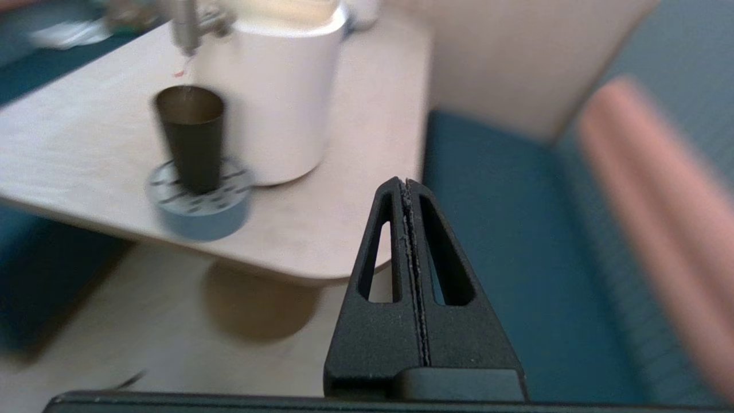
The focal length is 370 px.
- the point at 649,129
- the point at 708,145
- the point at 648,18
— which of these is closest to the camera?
the point at 708,145

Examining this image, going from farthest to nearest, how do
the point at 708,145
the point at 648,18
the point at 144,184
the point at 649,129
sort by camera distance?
the point at 648,18
the point at 649,129
the point at 708,145
the point at 144,184

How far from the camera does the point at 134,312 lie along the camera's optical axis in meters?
1.111

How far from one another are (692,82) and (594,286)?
22.62 inches

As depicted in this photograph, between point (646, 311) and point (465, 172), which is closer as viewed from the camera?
point (646, 311)

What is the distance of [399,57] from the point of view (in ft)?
3.287

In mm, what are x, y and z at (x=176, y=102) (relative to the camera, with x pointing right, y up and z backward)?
(-214, 120, -415)

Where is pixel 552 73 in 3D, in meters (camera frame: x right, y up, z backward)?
(0.735, 0.527, -1.425)

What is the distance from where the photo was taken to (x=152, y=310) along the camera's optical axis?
3.687 ft

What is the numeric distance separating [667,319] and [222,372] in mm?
1128

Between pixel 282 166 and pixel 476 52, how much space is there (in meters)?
1.145

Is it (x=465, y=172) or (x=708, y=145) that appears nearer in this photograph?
(x=708, y=145)

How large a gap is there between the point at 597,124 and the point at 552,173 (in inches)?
8.28

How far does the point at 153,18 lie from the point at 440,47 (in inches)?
45.27

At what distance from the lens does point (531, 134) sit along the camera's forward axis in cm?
148.6

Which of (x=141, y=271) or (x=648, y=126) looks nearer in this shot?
(x=648, y=126)

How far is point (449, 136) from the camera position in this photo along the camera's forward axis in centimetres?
136.2

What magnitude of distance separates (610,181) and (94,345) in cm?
154.8

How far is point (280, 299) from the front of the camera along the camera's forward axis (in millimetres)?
1236

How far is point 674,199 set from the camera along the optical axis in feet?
2.675

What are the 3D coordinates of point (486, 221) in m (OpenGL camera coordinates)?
(0.351, -0.038, -1.064)

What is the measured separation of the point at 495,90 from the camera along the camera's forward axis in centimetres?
149.5

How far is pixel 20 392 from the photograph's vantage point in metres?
0.924
